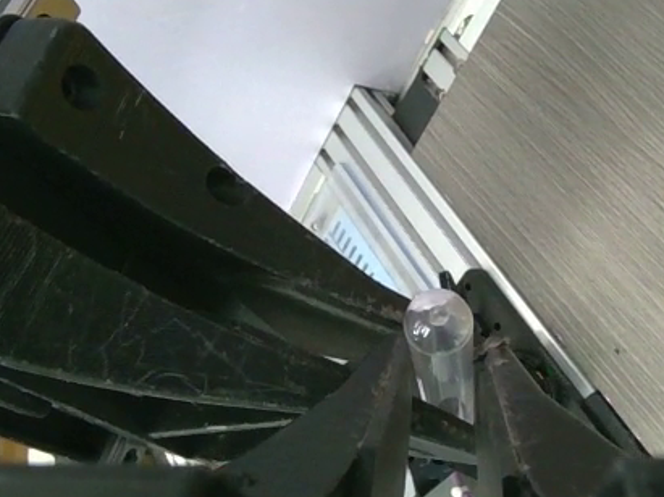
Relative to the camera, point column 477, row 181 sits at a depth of 520 millimeters.
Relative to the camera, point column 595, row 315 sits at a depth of 437 millimeters.
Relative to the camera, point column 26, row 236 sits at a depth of 120 millimeters.
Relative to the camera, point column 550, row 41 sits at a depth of 463 millimeters.
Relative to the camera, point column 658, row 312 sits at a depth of 400 millimeters.
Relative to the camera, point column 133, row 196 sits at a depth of 134 millimeters.
